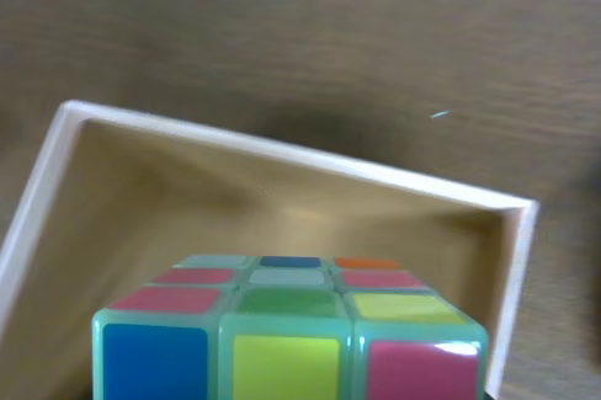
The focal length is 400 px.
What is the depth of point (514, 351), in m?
0.21
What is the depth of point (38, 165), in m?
0.30
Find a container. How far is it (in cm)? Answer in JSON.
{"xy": [157, 190], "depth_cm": 25.7}
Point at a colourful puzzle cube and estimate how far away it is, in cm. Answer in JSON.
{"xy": [157, 328], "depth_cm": 5.6}
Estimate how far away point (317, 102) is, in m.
0.26
